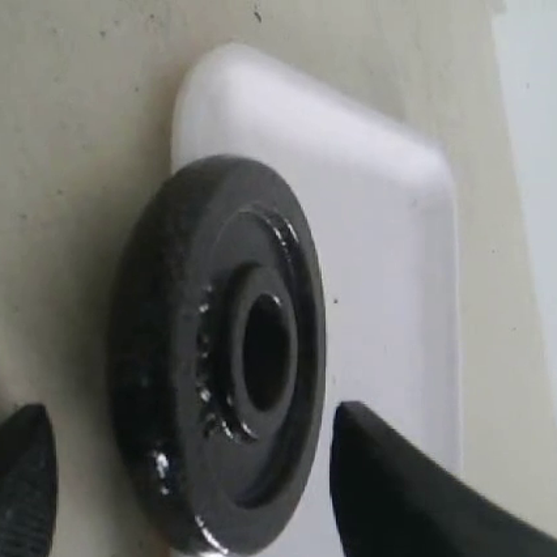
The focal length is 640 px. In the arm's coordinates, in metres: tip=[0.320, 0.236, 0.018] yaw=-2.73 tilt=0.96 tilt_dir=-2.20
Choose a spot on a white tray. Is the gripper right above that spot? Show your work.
White tray: pixel (373, 186)
Going straight down, the gripper lands at: (186, 446)
Error right in the image ≈ 0.149 m
Error up in the image ≈ 0.078 m
Image right, in the arm's axes = (cos(yaw), sin(yaw)) = (cos(-2.73), sin(-2.73)) = (-0.916, -0.400)
Image up, in the arm's axes = (-sin(yaw), cos(yaw)) = (0.400, -0.916)
Move = error right × image right + error up × image up = 0.149 × (-0.916, -0.400) + 0.078 × (0.400, -0.916) = (-0.105, -0.131) m
Target = tip + move = (0.320, 0.236) + (-0.105, -0.131) = (0.215, 0.105) m
Distance to move = √((-0.105)² + (-0.131)²) = 0.168 m
Lined up (within 0.02 m)? 0.168 ≥ 0.02, so no
